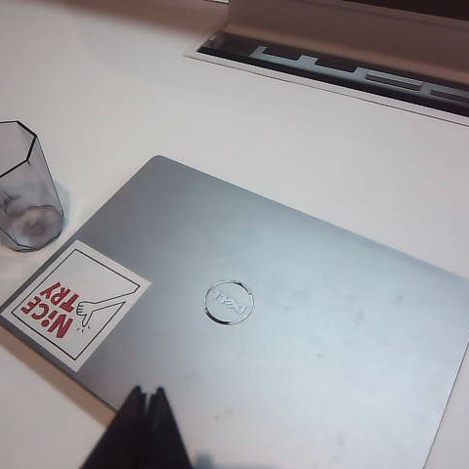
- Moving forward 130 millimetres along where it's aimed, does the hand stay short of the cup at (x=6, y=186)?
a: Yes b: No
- a
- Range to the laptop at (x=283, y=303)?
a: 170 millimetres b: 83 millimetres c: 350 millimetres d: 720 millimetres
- c
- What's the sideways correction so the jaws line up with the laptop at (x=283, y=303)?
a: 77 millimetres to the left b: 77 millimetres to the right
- b
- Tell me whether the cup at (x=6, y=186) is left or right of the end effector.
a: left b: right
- a
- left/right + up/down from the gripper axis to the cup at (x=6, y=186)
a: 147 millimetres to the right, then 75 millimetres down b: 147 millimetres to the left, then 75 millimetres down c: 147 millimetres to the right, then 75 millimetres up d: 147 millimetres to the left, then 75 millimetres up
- b
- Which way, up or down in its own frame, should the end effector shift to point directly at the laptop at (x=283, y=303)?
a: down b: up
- a
